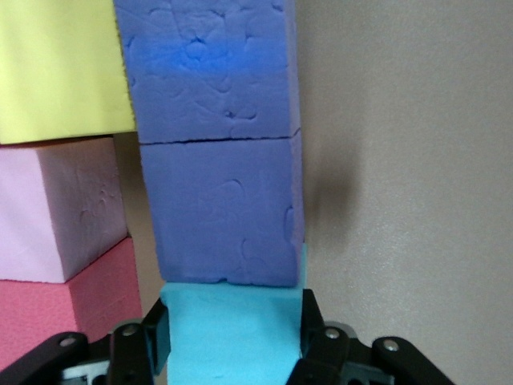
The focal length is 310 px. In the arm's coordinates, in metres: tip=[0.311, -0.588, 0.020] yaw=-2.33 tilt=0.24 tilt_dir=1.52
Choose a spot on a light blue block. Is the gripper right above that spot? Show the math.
Light blue block: pixel (232, 337)
Going straight down, the gripper lands at: (239, 313)
Error right in the image ≈ 0.004 m
Error up in the image ≈ 0.008 m, after correcting for the viewing angle (in raw pixels, the point is below the landing spot)
Image right, in the arm's axes = (cos(yaw), sin(yaw)) = (cos(-2.33), sin(-2.33)) = (-0.688, -0.725)
Image up, in the arm's axes = (-sin(yaw), cos(yaw)) = (0.725, -0.688)
Move = error right × image right + error up × image up = 0.004 × (-0.688, -0.725) + 0.008 × (0.725, -0.688) = (0.003, -0.008) m
New position = tip + move = (0.311, -0.588) + (0.003, -0.008) = (0.314, -0.596) m
Length of the move = √(0.003² + (-0.008)²) = 0.009 m
Lined up (within 0.02 m)? 0.009 < 0.02, so yes
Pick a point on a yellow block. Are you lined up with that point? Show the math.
Yellow block: pixel (60, 69)
Going straight down, the gripper lands at: (239, 313)
Error right in the image ≈ -0.057 m
Error up in the image ≈ 0.120 m
Image right, in the arm's axes = (cos(yaw), sin(yaw)) = (cos(-2.33), sin(-2.33)) = (-0.688, -0.725)
Image up, in the arm's axes = (-sin(yaw), cos(yaw)) = (0.725, -0.688)
Move = error right × image right + error up × image up = -0.057 × (-0.688, -0.725) + 0.120 × (0.725, -0.688) = (0.126, -0.041) m
New position = tip + move = (0.311, -0.588) + (0.126, -0.041) = (0.437, -0.629) m
Length of the move = √(0.126² + (-0.041)²) = 0.133 m
Lined up (within 0.02 m)? 0.133 ≥ 0.02, so no
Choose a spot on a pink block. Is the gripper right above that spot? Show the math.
Pink block: pixel (60, 208)
Going straight down, the gripper lands at: (239, 313)
Error right in the image ≈ -0.074 m
Error up in the image ≈ 0.063 m
Image right, in the arm's axes = (cos(yaw), sin(yaw)) = (cos(-2.33), sin(-2.33)) = (-0.688, -0.725)
Image up, in the arm's axes = (-sin(yaw), cos(yaw)) = (0.725, -0.688)
Move = error right × image right + error up × image up = -0.074 × (-0.688, -0.725) + 0.063 × (0.725, -0.688) = (0.097, 0.010) m
New position = tip + move = (0.311, -0.588) + (0.097, 0.010) = (0.408, -0.578) m
Length of the move = √(0.097² + 0.010²) = 0.098 m
Lined up (within 0.02 m)? 0.098 ≥ 0.02, so no
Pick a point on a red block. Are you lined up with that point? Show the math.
Red block: pixel (45, 317)
Going straight down, the gripper lands at: (239, 313)
Error right in the image ≈ -0.086 m
Error up in the image ≈ 0.011 m
Image right, in the arm's axes = (cos(yaw), sin(yaw)) = (cos(-2.33), sin(-2.33)) = (-0.688, -0.725)
Image up, in the arm's axes = (-sin(yaw), cos(yaw)) = (0.725, -0.688)
Move = error right × image right + error up × image up = -0.086 × (-0.688, -0.725) + 0.011 × (0.725, -0.688) = (0.067, 0.055) m
New position = tip + move = (0.311, -0.588) + (0.067, 0.055) = (0.378, -0.533) m
Length of the move = √(0.067² + 0.055²) = 0.087 m
Lined up (within 0.02 m)? 0.087 ≥ 0.02, so no
